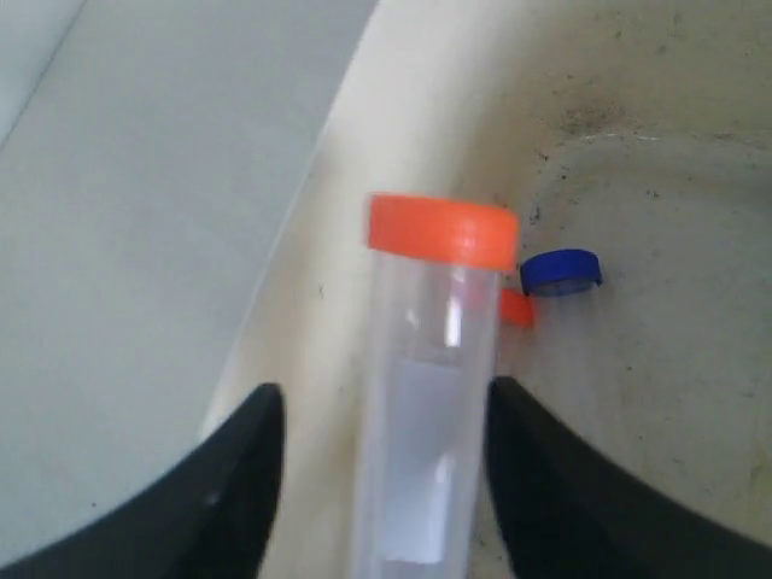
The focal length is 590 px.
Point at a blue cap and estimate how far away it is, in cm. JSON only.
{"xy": [563, 272], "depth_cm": 27.0}
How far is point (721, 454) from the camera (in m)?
0.240
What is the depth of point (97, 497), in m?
0.412
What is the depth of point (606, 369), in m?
0.270
